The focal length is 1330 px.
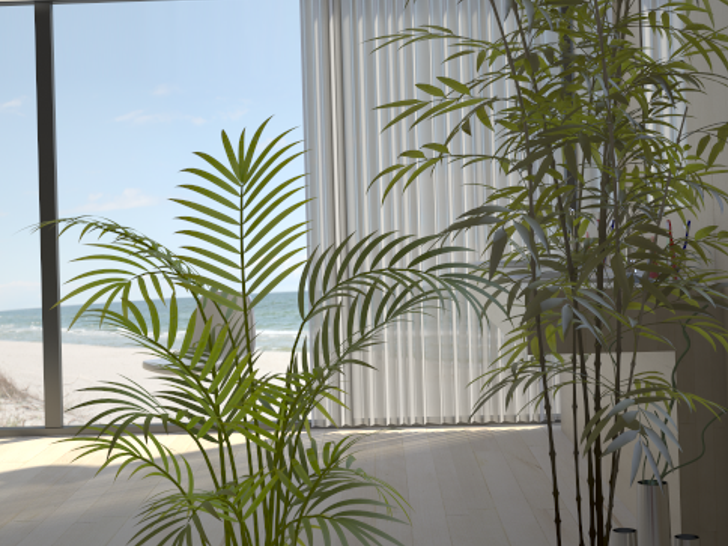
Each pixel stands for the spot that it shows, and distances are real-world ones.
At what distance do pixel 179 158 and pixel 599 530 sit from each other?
46.6ft

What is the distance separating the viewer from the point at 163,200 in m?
16.4

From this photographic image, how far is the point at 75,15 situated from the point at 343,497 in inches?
494

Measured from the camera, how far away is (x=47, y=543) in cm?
418

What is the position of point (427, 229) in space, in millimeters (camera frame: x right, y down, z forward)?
(293, -203, 6135)

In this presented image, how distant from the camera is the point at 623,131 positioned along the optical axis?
2509mm

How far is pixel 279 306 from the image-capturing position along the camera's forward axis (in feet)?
54.3

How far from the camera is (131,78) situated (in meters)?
16.3

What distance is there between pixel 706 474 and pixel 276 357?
13103mm

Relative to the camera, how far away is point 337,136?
615 cm

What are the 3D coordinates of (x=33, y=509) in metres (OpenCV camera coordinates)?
(-1.15, 0.82, 4.69)

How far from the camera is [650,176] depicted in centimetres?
254

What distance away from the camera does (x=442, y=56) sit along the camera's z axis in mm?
6061

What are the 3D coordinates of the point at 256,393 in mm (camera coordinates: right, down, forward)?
(-188, 209, 2338)

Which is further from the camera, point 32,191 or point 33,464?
point 32,191

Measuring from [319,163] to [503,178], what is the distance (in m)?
0.84

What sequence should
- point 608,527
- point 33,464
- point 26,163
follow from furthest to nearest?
point 26,163 > point 33,464 > point 608,527

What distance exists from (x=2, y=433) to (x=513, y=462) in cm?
248

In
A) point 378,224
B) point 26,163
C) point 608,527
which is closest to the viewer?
point 608,527

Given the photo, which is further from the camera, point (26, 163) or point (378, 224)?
point (26, 163)

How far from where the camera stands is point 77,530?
4.35 metres

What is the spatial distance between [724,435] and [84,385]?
13.5 meters
